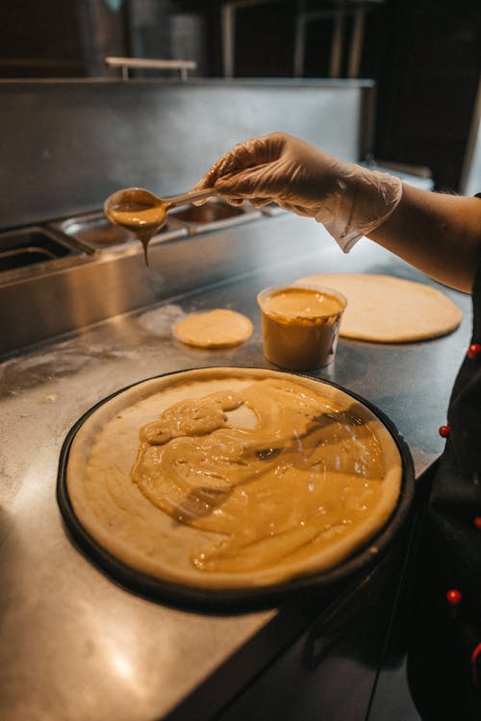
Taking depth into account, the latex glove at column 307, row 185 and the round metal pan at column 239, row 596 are 0.44 m apart.
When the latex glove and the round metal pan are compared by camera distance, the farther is the latex glove.
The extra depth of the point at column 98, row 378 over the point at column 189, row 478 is 0.18 m.
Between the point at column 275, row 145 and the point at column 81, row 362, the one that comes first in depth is the point at column 275, row 145.
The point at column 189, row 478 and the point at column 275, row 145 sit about 0.39 m from each other.
